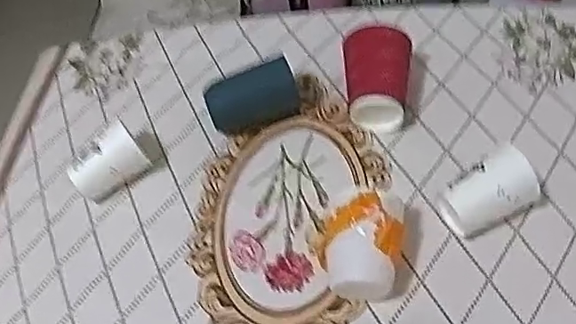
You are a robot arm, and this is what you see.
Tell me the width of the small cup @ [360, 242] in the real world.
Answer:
77 mm
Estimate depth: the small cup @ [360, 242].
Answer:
About 484 mm from the camera.
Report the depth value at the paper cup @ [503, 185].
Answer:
520 mm or so.
